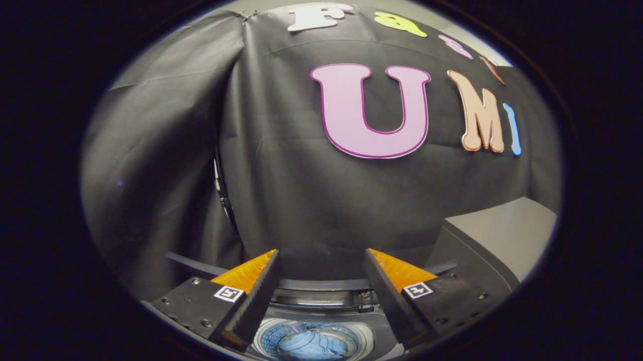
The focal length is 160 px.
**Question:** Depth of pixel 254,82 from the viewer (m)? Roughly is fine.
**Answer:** It's roughly 0.30 metres from the lens.

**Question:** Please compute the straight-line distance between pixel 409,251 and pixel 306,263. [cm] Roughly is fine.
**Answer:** Around 30 centimetres, point to point.

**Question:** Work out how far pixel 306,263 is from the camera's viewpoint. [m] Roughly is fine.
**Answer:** Approximately 0.42 metres.

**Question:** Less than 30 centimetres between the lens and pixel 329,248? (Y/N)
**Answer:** N.

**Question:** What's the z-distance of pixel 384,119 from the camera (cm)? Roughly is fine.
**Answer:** 33 centimetres from the camera.

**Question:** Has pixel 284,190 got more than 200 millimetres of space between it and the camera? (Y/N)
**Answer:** Y.

